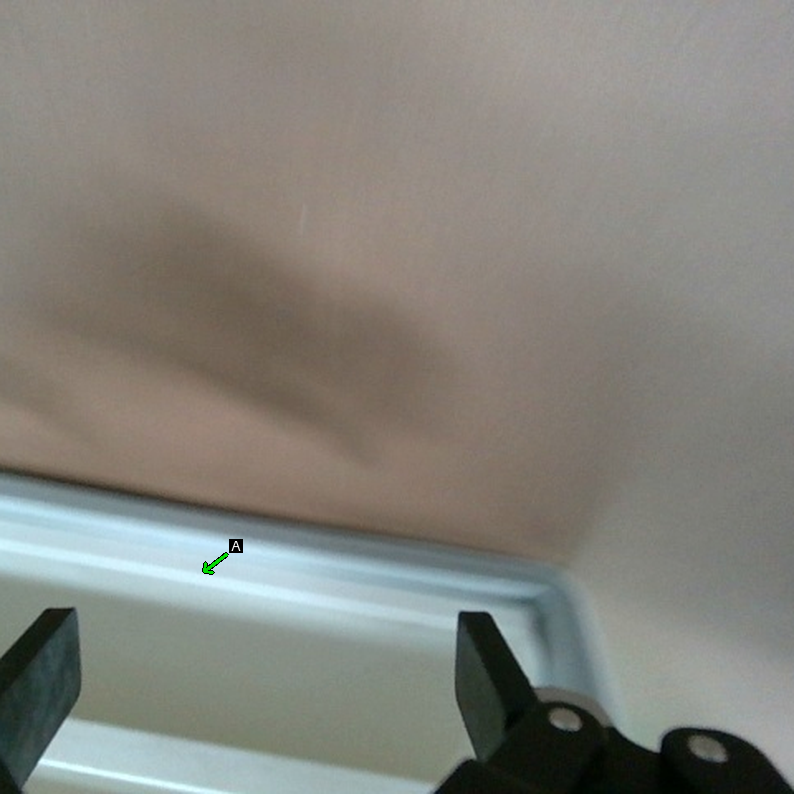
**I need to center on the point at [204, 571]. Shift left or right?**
Left, judging by the image.

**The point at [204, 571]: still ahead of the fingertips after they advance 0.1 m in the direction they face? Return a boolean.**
false

